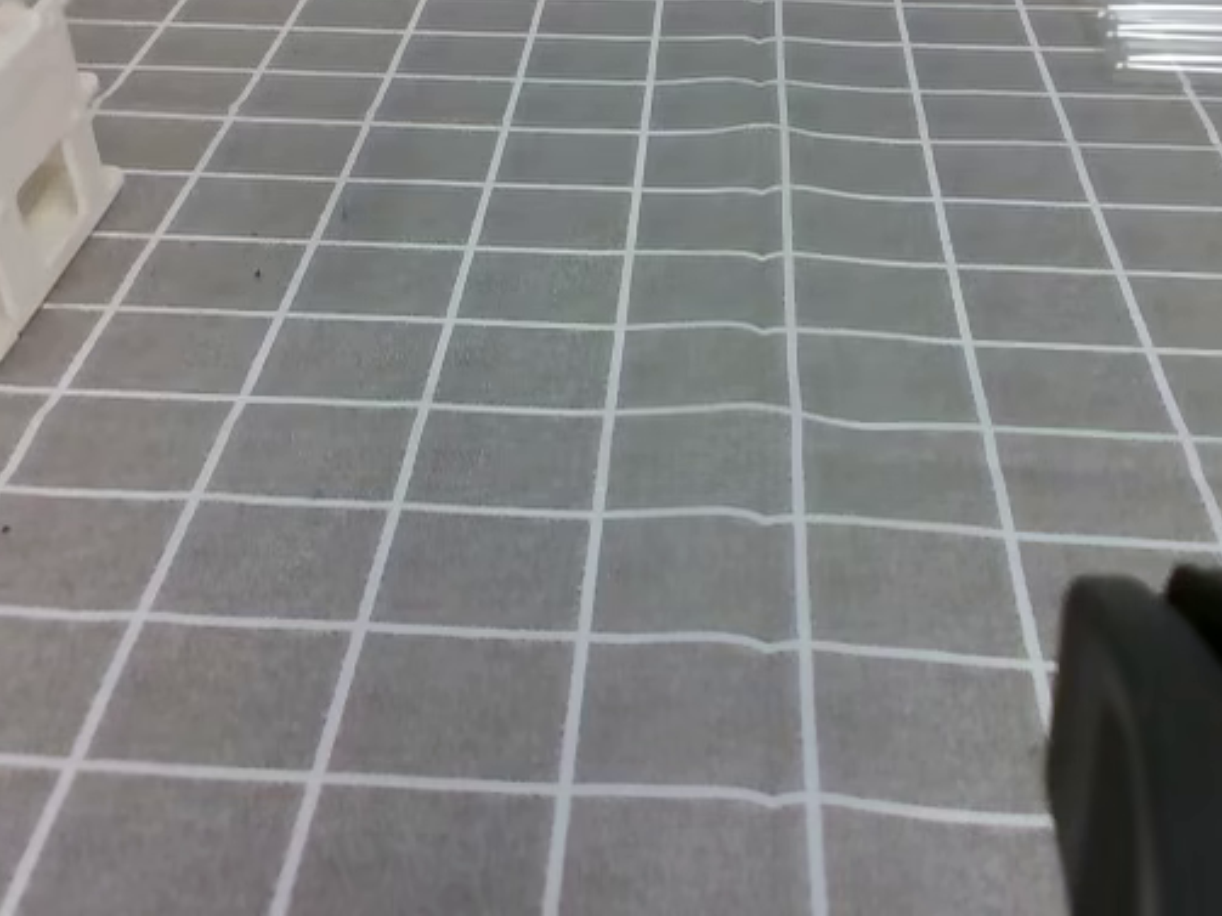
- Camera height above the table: 23cm
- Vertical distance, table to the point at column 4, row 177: 4cm
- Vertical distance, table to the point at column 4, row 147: 5cm
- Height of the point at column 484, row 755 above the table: 0cm
